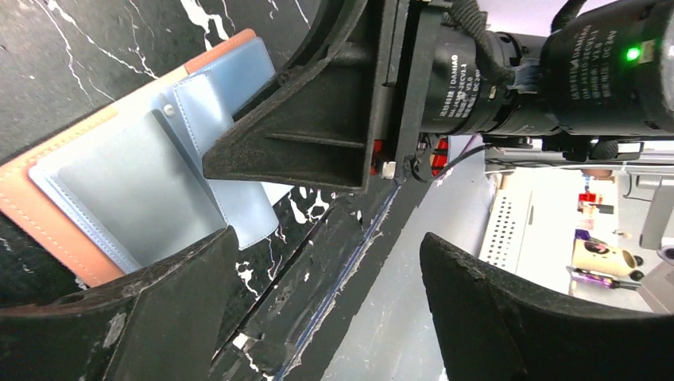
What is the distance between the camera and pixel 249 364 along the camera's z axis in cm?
24.8

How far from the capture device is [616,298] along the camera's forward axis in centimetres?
245.5

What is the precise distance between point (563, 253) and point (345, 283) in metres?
2.779

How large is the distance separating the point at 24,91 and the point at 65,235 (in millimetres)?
60

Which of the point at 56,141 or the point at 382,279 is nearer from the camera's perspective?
the point at 56,141

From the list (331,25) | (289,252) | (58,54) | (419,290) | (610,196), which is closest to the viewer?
(58,54)

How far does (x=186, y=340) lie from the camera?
98mm

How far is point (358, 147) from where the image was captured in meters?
0.158

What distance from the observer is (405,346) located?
48.3 centimetres

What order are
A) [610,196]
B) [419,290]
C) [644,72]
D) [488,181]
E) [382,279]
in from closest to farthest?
[644,72] → [382,279] → [419,290] → [488,181] → [610,196]

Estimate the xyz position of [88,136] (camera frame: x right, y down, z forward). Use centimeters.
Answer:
(-10.5, -2.5, 14.7)

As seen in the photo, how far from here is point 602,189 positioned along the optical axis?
2953 mm

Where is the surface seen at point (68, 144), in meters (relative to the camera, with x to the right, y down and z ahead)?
(-0.111, -0.021, 0.143)

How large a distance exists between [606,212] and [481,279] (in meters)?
3.563

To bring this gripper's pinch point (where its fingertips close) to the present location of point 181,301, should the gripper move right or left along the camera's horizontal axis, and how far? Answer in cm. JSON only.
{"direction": "left", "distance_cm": 3.9}

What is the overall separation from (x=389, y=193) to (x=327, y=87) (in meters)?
0.259

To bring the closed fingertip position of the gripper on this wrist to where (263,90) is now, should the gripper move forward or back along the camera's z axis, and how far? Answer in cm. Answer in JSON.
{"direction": "forward", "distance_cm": 4.4}

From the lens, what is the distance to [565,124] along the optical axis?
164mm

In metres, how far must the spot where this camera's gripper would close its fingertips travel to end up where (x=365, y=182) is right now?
0.033

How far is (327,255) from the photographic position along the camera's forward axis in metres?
0.313

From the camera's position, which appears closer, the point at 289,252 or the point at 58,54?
the point at 58,54

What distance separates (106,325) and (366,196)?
12.05 inches

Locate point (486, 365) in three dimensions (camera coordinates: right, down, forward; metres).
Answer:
(0.038, 0.042, 0.083)

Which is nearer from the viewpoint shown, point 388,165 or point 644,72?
point 644,72

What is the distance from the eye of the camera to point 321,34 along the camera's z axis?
18.3cm

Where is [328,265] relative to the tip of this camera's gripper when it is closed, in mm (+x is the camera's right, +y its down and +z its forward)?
(0, 48, 166)
